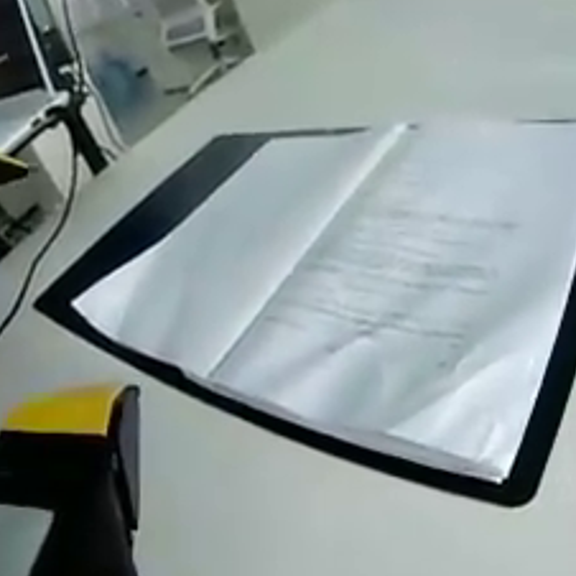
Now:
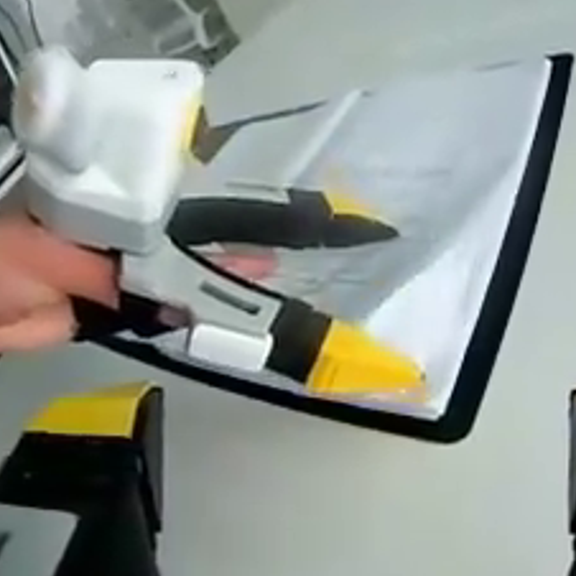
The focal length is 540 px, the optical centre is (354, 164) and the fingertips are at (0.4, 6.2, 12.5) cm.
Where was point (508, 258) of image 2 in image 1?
[570, 327]
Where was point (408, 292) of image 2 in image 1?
[464, 347]
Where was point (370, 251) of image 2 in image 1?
[425, 297]
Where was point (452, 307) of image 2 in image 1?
[512, 370]
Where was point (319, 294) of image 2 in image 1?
[370, 337]
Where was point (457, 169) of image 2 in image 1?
[515, 223]
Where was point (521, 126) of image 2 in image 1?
out of view
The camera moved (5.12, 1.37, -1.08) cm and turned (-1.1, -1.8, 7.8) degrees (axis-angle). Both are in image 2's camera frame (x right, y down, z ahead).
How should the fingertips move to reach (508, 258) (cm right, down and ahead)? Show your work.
In image 1: (570, 327)
Lens distortion: too large to triangulate
Estimated depth ≈ 26.9 cm
Right of the camera ≈ 8.0 cm
Down from the camera ≈ 4.9 cm
Offset = (right, down, depth) - fingertips = (8.0, 4.9, 26.9) - (0.4, 6.2, 12.5) = (7.6, -1.3, 14.4) cm
Between the fingers? no
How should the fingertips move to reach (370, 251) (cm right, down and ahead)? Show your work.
In image 1: (425, 297)
Lens distortion: small
With the camera's turn undone = (425, 297) rotated by (1.1, 1.8, -7.8) degrees = (459, 275)
Disparity in x = 459 - 370 = 89 px
Pixels from centre = 459 - 354 = 105 px
Depth = (focal length · move right - pixels from centre · move ahead) / disparity = (540 · 5.12 - 105 · (-1.08)) / 89 = (2764.8 - (-113.4)) / 89 = 2878.2 / 89 = 32.3 cm
Right of the camera = (x - centre x) · depth / focal length = (370 - 354) · 32.3 / 540 = 1.0 cm
Down from the camera = (y - centre y) · depth / focal length = (251 - 164) · 32.3 / 540 = 5.2 cm
Offset = (right, down, depth) - fingertips = (1.0, 5.2, 32.3) - (0.4, 6.2, 12.5) = (0.6, -1.0, 19.8) cm
Between the fingers? no
